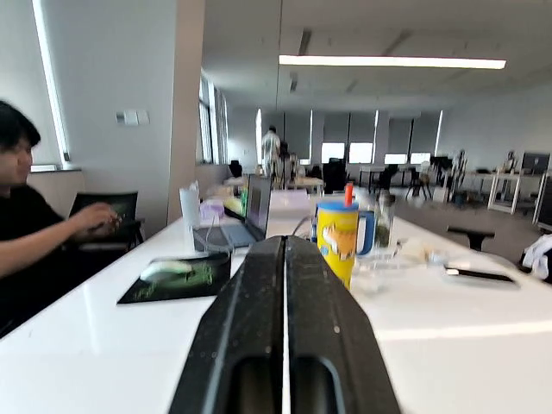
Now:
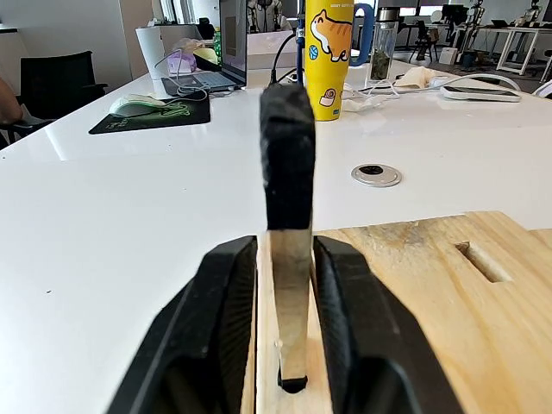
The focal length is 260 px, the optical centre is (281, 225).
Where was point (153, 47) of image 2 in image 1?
[190, 204]
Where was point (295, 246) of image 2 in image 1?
moved
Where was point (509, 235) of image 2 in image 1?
out of view
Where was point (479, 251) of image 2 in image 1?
out of view
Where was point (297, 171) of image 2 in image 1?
moved
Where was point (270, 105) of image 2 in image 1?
moved
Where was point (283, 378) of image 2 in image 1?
out of view
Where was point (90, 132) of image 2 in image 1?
[118, 302]
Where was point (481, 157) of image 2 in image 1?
[494, 383]
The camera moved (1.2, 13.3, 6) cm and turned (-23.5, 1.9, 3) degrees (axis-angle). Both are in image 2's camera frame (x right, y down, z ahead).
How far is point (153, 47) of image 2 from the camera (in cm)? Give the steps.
Same point in image 1: (190, 204)
Lens distortion: small
Corrected for the turn = (190, 204) rotated by (23.5, -1.9, -3) degrees = (164, 91)
Disparity in y = 91 - 47 = 44 px
Pixels from centre = 91 - 225 = -134 px
Depth = (focal length * move down - pixels from centre * move ahead) / disparity = (260 * 13.3 - (-134) * 6) / 44 = (3458 - (-804)) / 44 = 4262 / 44 = 96.9 cm
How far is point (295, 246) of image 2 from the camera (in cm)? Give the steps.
Same point in image 1: it moved, so can't triangulate
Depth: about 8.0 cm
